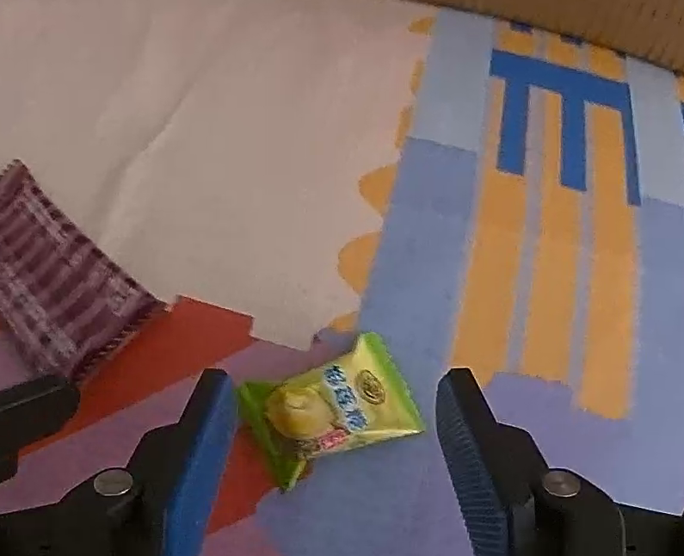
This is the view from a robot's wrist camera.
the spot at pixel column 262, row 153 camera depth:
17.9 centimeters
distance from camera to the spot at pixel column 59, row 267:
15.4 centimeters
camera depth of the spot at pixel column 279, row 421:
12.9 centimeters
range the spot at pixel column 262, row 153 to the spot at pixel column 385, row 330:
7.6 centimeters
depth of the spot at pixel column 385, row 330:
15.2 centimeters
